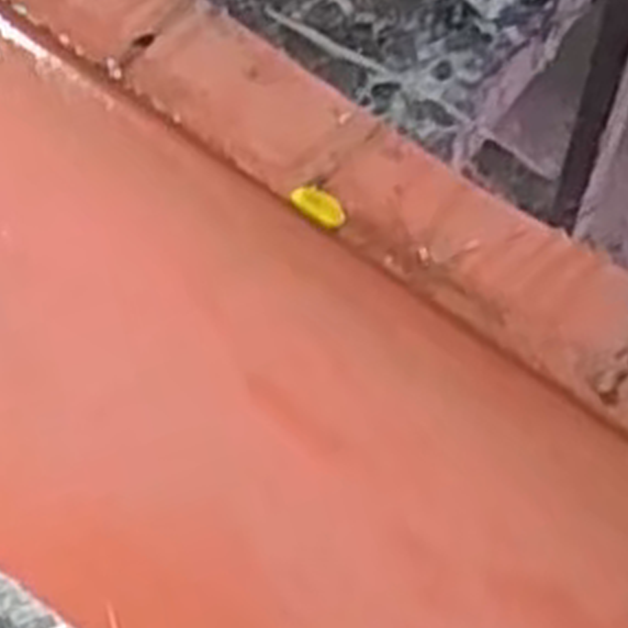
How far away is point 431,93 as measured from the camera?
0.534 meters

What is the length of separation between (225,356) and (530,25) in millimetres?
202

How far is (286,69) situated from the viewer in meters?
0.463

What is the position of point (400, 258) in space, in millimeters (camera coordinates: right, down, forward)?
(28, -18, 443)

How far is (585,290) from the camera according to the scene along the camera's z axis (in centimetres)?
43.7

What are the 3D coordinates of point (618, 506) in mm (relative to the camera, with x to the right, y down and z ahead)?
(92, 58, 421)

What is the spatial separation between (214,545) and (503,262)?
0.127 metres

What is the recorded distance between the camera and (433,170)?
1.467 ft

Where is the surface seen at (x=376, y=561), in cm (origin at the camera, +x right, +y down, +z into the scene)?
(1.9, 7.5, 42.6)

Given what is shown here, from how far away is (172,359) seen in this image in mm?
444

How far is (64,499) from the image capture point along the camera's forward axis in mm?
437

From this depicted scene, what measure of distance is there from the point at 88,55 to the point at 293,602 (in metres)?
0.193

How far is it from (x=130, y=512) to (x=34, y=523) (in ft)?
0.100

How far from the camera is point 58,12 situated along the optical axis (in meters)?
0.469

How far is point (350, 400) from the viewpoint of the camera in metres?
0.438

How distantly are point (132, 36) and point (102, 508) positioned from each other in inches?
6.20

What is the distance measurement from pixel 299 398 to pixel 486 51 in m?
0.179

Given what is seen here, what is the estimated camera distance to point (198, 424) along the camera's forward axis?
0.440m
